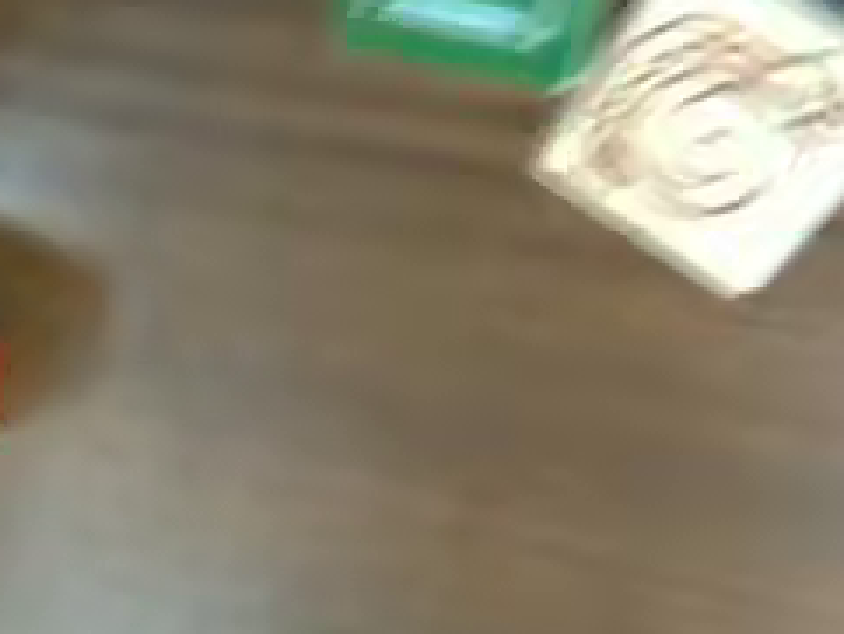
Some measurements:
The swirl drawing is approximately 24 mm in width.
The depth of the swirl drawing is 131 mm.
